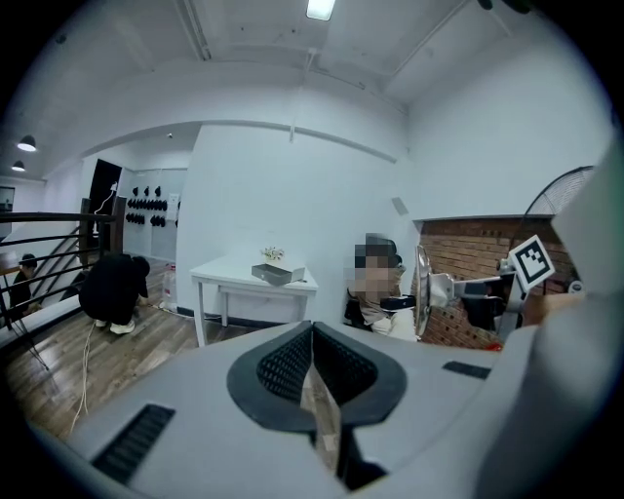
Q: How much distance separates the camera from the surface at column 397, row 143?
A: about 1.492 metres
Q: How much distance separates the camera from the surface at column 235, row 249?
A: about 1.341 metres
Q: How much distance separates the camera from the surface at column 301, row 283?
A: about 0.925 metres
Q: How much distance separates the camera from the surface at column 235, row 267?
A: about 1.003 metres
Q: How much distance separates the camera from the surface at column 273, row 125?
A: about 1.238 metres
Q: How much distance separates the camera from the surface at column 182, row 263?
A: about 1.253 metres
